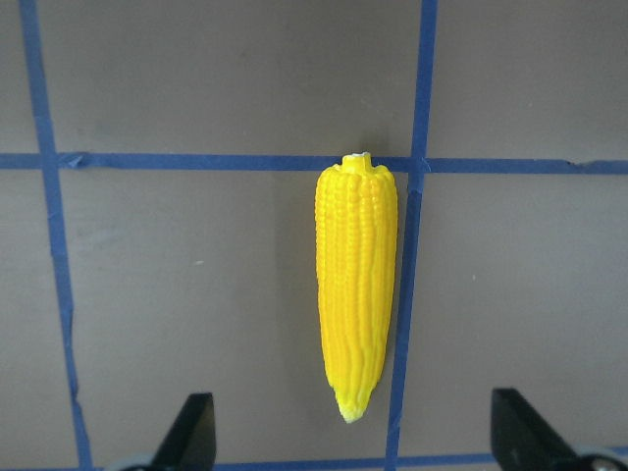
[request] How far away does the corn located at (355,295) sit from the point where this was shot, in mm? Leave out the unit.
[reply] 273
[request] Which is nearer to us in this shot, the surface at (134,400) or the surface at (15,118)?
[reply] surface at (15,118)
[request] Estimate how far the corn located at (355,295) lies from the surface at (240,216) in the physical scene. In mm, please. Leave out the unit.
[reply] 92
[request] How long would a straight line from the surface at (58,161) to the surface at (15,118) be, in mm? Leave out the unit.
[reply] 34
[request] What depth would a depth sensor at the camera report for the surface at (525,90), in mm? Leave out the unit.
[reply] 291
